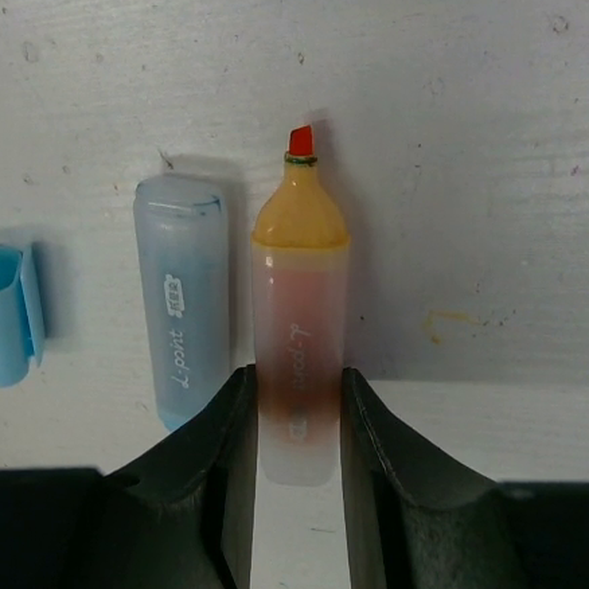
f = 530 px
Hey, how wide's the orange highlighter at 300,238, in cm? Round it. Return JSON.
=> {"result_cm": 2}
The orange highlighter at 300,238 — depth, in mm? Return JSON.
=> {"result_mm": 120}
